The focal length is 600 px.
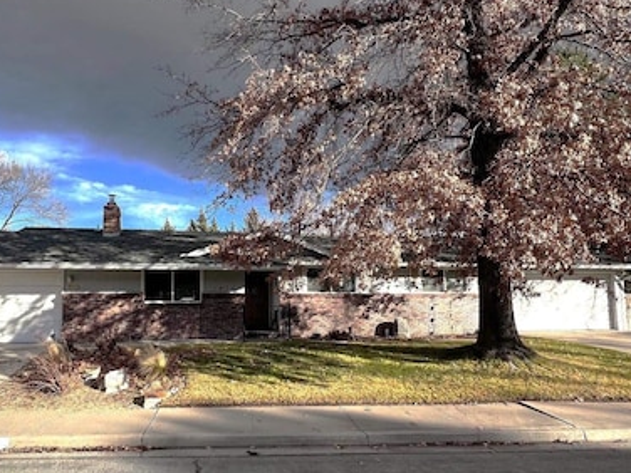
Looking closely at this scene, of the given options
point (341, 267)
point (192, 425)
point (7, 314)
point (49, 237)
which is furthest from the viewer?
point (49, 237)

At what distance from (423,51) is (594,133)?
304 centimetres

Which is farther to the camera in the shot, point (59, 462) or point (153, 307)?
point (153, 307)

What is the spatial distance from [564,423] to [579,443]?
50cm

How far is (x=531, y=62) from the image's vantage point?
12.0m

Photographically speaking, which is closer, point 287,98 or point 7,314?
point 287,98

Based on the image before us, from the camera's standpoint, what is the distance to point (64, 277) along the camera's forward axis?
59.4ft

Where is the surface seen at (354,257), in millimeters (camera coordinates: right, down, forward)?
(581, 338, 9358)

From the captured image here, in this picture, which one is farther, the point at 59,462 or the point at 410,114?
the point at 410,114

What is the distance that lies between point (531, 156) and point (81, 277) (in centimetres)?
1397

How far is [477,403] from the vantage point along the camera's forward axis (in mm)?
10015

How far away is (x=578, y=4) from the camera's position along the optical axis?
11716 mm

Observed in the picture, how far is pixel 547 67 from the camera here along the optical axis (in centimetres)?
1177

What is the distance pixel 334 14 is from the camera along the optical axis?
40.0ft

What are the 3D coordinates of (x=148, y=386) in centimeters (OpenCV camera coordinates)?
(-290, 261, 1009)

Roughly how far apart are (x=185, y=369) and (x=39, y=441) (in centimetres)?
456

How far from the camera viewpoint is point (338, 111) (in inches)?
476

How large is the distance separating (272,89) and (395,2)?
3.34 m

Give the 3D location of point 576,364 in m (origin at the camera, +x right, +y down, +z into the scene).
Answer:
(5.32, 2.67, 12.85)

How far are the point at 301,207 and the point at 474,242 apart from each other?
3.31 metres

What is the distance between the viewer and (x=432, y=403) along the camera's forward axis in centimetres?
997

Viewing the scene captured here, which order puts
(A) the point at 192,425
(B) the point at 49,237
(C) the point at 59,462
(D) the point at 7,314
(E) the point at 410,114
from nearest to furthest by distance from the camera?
1. (C) the point at 59,462
2. (A) the point at 192,425
3. (E) the point at 410,114
4. (D) the point at 7,314
5. (B) the point at 49,237

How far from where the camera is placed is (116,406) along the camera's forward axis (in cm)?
910
